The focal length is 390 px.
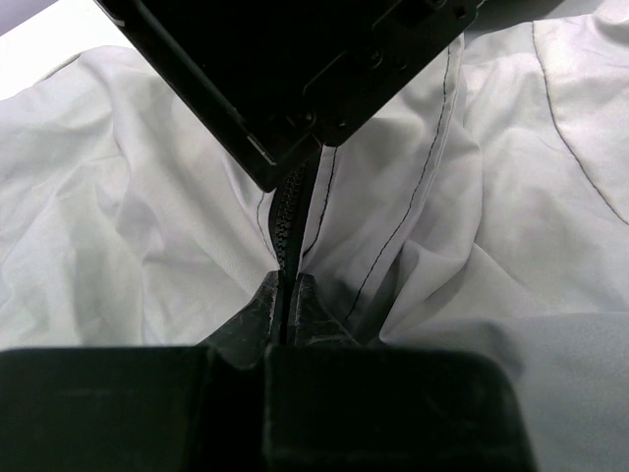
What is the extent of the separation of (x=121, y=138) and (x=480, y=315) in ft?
0.633

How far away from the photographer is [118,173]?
21.1 cm

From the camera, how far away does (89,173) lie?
21.7 cm

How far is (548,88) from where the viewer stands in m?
0.218

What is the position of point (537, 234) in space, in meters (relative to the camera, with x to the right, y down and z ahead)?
(0.108, -0.002, 0.180)

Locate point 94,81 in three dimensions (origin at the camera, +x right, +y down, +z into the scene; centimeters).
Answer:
(-15.2, -11.4, 27.4)

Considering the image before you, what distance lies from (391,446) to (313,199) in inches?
5.02

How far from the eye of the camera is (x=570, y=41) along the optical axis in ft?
0.743

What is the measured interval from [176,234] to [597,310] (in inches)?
7.20

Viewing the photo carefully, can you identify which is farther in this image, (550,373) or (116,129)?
(116,129)

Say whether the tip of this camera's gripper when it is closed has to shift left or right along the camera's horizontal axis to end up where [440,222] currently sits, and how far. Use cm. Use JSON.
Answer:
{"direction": "right", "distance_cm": 6.9}

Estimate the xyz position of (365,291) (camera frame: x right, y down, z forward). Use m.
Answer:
(0.025, 0.022, 0.164)

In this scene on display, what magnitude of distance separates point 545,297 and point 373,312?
0.074 meters

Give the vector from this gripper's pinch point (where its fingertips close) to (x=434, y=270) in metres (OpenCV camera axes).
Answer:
(0.061, -0.003, 0.019)

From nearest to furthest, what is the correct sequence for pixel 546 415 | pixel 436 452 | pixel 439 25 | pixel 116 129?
1. pixel 436 452
2. pixel 439 25
3. pixel 546 415
4. pixel 116 129

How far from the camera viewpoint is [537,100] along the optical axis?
0.714ft

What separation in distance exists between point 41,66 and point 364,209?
1.143 ft

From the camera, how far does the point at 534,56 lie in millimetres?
228

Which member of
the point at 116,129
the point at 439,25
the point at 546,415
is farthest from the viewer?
the point at 116,129

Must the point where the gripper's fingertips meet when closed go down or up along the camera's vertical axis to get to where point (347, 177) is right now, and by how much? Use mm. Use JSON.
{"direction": "up", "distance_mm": 43}

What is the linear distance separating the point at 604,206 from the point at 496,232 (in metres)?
0.051

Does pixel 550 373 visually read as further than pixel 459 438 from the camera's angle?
Yes

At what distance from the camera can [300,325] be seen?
9.2cm

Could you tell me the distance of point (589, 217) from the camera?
0.179 meters

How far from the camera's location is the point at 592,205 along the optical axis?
18.2cm

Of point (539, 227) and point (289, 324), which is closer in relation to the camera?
point (289, 324)

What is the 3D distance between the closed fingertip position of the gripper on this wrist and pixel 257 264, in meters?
0.023
